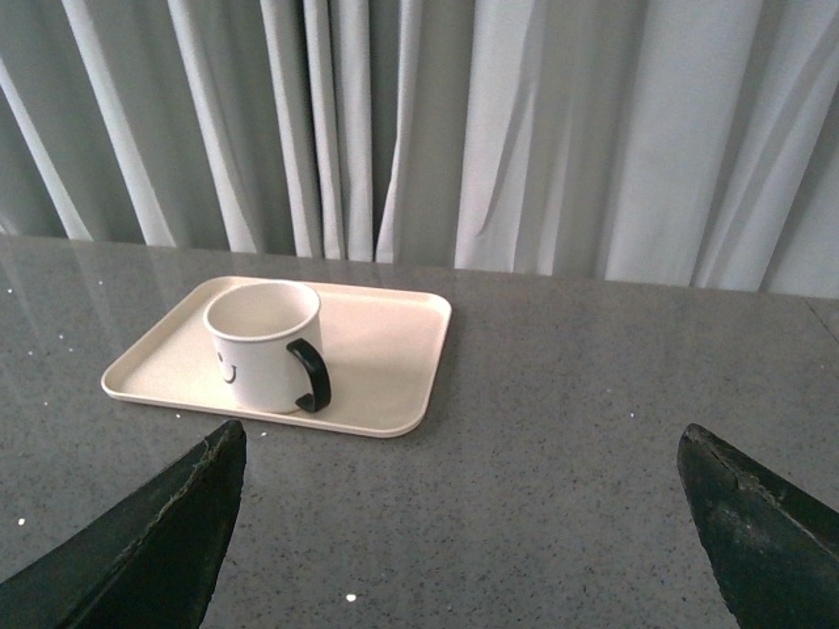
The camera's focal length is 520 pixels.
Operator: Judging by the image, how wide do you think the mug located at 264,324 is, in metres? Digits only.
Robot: 0.082
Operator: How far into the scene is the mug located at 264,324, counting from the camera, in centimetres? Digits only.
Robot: 48.3
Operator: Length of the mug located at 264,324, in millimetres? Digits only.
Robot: 115
